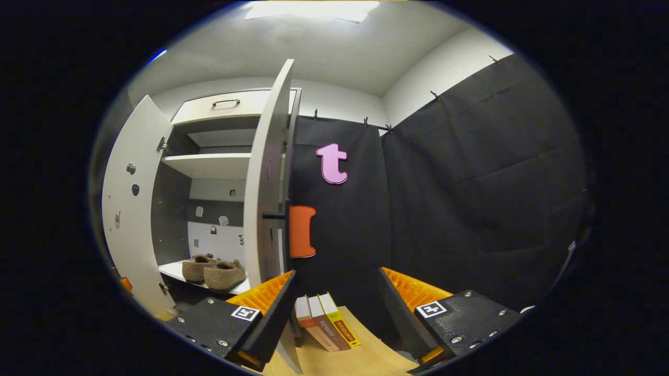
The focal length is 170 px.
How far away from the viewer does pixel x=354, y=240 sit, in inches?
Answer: 32.7 inches
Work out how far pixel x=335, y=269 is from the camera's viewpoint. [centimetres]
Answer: 76.9 centimetres
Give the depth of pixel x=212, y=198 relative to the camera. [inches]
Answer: 24.0 inches
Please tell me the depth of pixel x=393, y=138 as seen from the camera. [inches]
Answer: 39.8 inches
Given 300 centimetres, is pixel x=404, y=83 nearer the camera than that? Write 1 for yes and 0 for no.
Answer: 1
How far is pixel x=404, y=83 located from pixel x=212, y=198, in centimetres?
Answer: 201.2 centimetres
